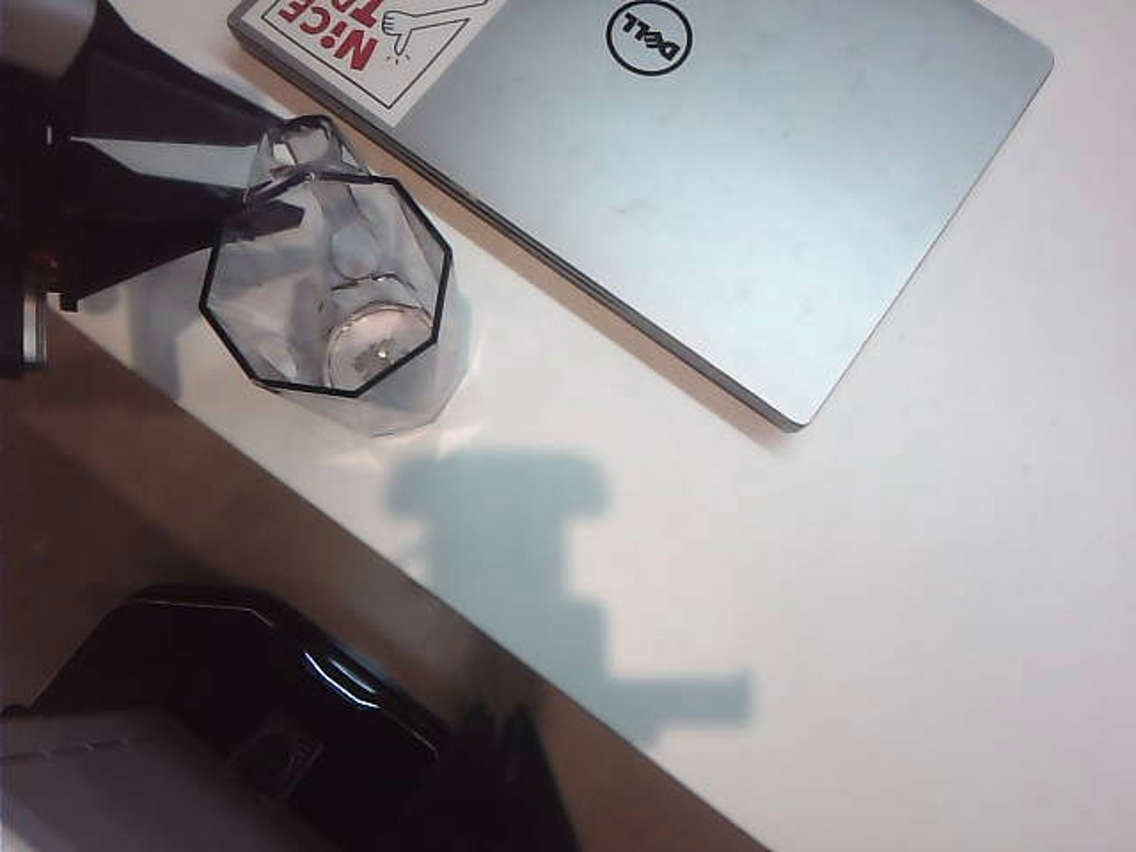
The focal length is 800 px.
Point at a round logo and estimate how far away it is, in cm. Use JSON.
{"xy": [648, 34], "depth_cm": 37.9}
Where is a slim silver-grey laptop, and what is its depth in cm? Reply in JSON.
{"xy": [742, 169], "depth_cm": 36.7}
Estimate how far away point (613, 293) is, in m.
0.354
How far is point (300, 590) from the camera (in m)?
1.124
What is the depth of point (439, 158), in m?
0.364
